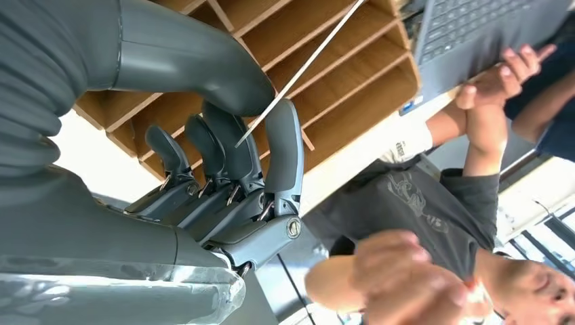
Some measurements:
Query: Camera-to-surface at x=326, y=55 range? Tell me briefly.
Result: Roughly 21.9cm.
